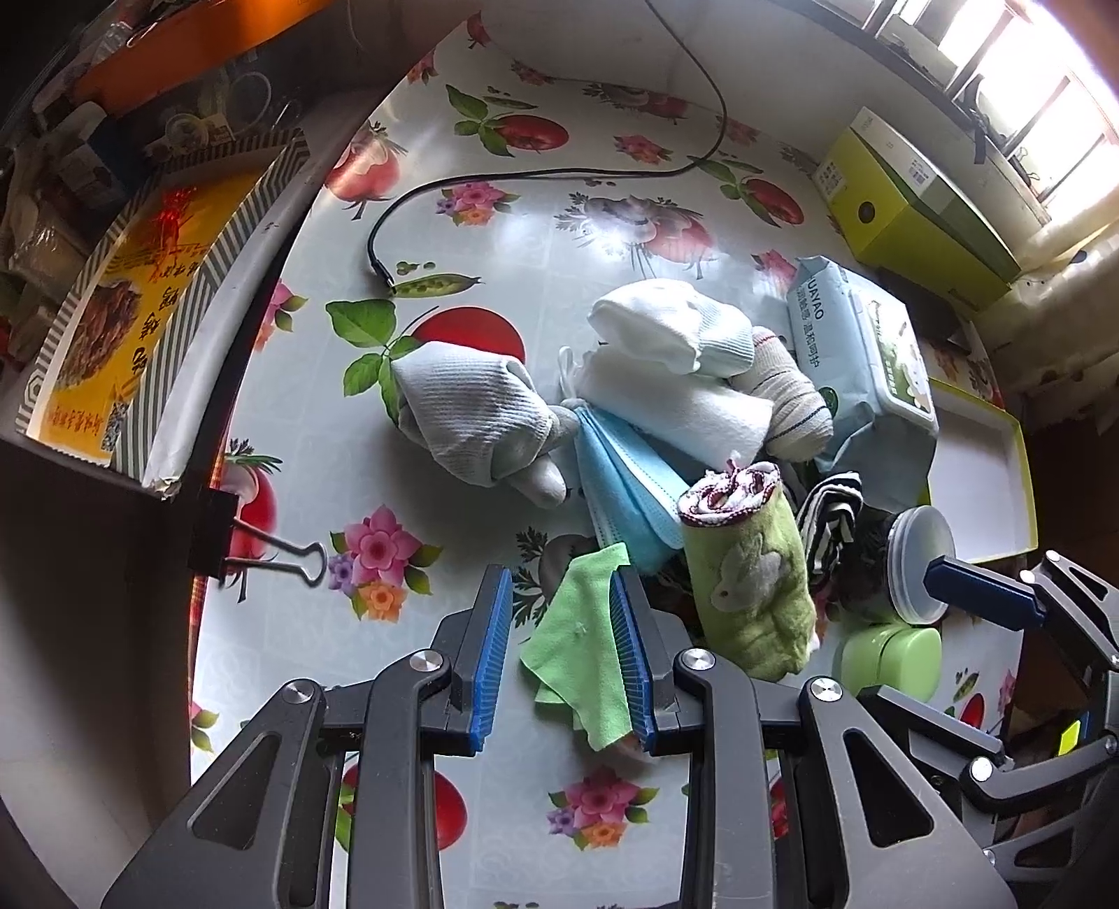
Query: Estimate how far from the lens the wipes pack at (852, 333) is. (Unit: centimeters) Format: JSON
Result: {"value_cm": 21.1}
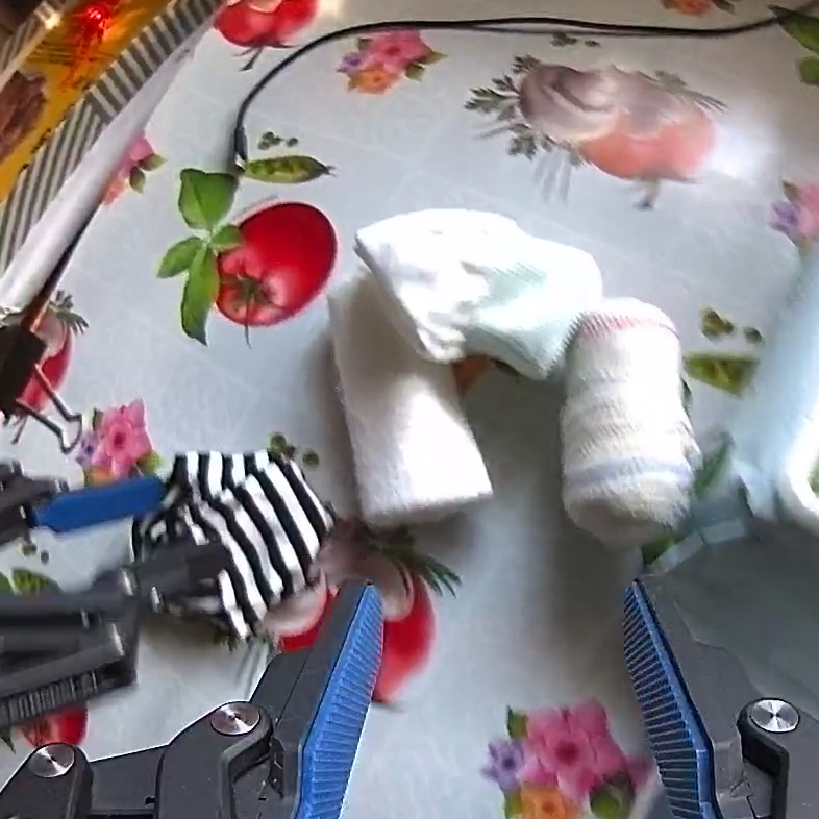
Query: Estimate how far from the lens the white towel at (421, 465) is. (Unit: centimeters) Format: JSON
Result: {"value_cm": 22.4}
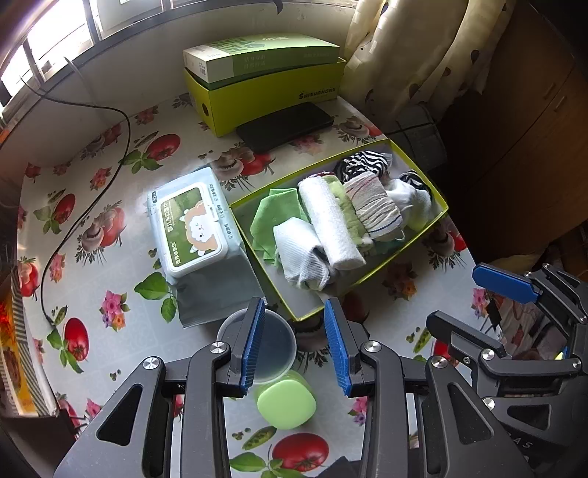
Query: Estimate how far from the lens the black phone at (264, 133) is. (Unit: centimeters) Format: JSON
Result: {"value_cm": 33.3}
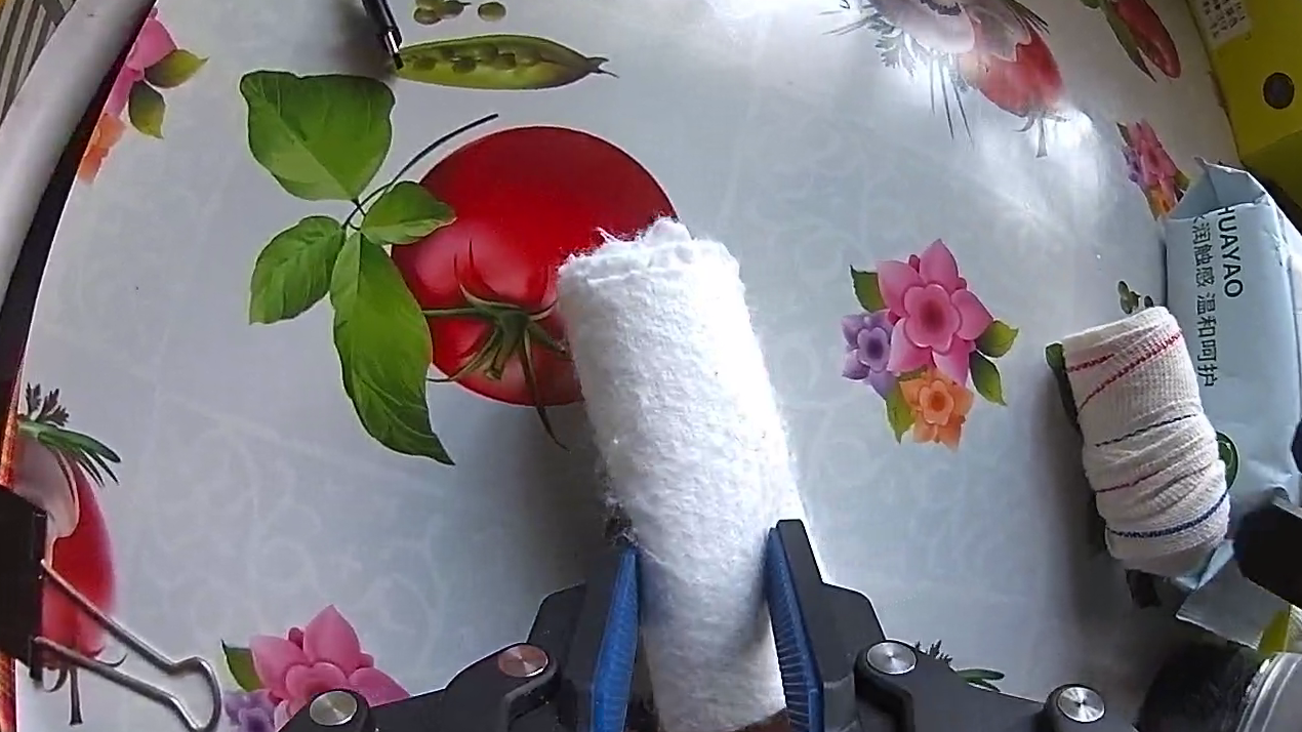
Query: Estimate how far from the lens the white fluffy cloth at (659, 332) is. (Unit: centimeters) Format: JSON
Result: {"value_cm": 10.8}
